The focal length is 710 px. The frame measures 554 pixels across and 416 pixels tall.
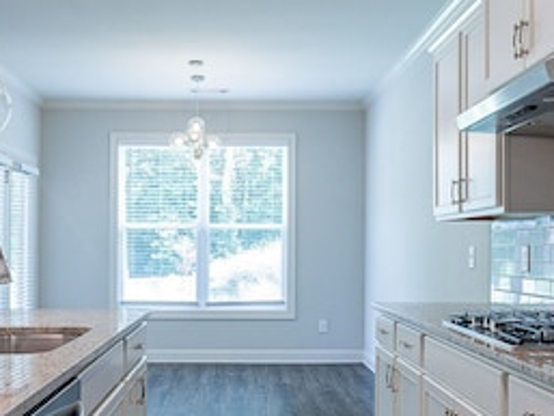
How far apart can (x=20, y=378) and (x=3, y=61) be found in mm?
4619

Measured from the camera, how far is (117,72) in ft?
19.6

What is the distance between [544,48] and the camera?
224 cm

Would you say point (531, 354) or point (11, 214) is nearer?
point (531, 354)

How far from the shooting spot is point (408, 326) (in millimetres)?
3088

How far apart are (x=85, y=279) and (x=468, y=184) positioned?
4.82m

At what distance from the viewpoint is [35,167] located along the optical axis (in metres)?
6.83

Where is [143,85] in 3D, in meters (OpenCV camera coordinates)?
(-1.21, -1.09, 6.46)

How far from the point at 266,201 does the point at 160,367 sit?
6.43ft

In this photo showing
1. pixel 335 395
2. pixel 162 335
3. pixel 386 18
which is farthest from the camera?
pixel 162 335

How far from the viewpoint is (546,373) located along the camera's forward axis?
173 cm

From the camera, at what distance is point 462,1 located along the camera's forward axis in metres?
3.96

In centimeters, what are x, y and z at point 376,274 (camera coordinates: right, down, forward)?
(92, 63, 667)

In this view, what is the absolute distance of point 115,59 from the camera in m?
5.57

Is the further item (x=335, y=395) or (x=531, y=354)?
(x=335, y=395)

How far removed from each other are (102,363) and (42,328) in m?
0.63

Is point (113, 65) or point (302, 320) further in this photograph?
point (302, 320)

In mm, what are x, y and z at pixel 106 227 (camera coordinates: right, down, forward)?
(-1727, 206, 7162)

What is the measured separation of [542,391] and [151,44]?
404cm

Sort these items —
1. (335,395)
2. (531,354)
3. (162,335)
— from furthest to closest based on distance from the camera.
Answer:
(162,335), (335,395), (531,354)

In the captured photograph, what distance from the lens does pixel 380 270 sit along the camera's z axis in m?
6.46

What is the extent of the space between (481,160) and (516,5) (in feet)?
2.80

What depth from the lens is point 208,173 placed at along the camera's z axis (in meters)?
7.25
